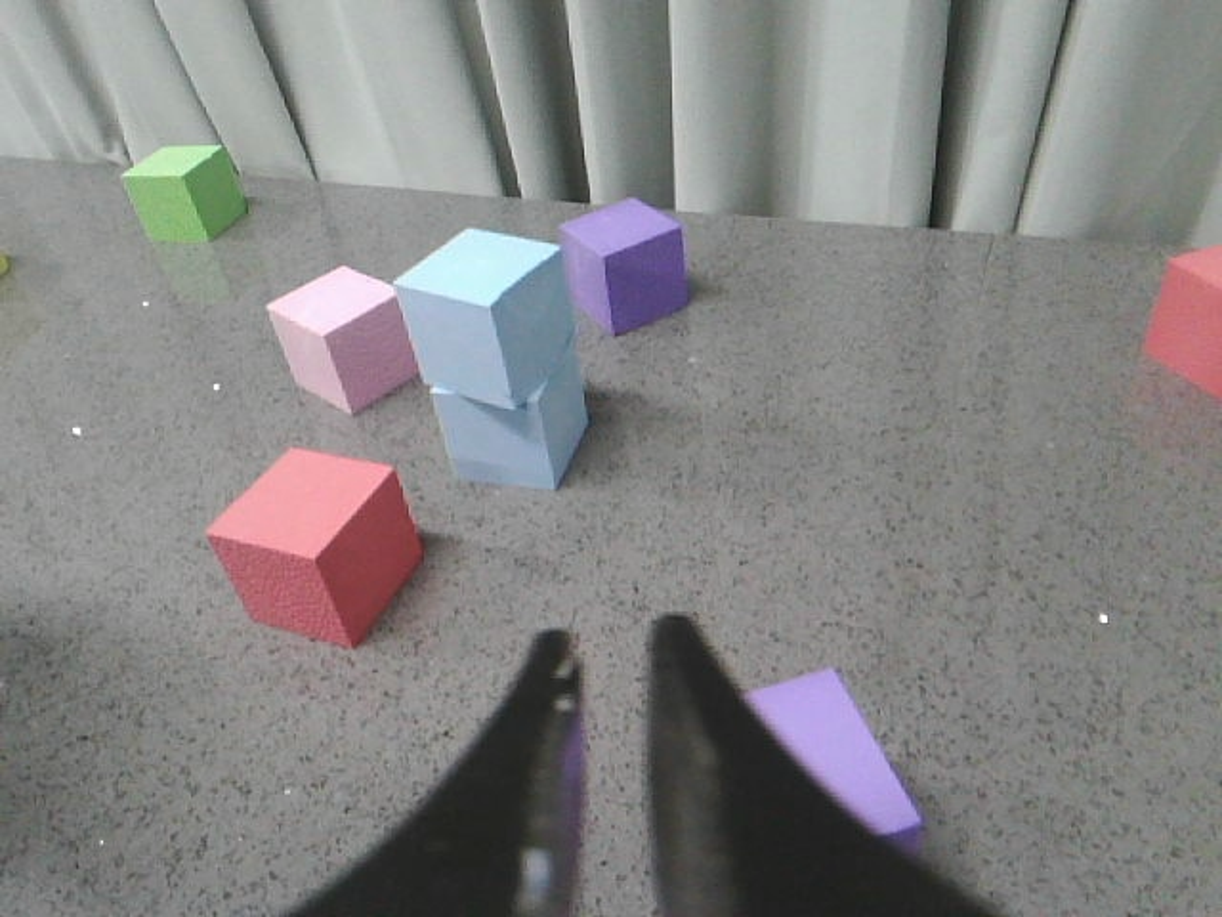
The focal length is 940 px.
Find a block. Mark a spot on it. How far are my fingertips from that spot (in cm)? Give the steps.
Where the fingertips would meet: at (629, 694), depth: about 11.7 cm
Block: at (316, 545), depth: about 40.3 cm
Ahead = object depth - fingertip depth = 40.3 - 11.7 = 28.6 cm
Right of the fingertips: about -12.7 cm
Down from the fingertips: about 1.5 cm
Total distance = sqrt(ahead^2 + right^2 + down^2) = sqrt(28.6^2 + (-12.7)^2 + 1.5^2) = 31.3 cm
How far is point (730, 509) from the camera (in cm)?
47.7
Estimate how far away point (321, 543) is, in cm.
40.4
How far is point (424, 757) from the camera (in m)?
0.384
